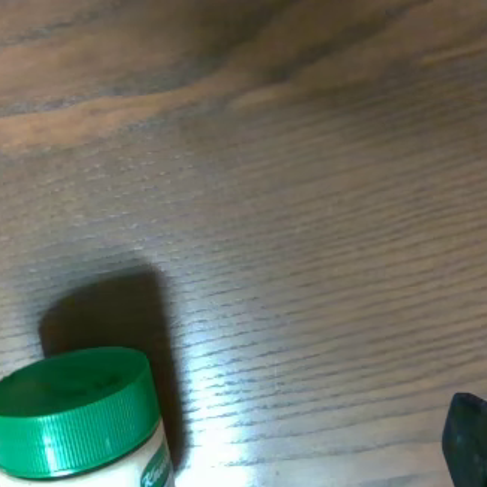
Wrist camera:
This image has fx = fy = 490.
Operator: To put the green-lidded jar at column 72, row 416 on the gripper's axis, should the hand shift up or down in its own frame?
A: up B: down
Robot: B
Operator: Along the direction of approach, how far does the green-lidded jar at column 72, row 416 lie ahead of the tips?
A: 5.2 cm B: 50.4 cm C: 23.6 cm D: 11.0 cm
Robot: A
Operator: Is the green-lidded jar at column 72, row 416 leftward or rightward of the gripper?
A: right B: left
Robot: B
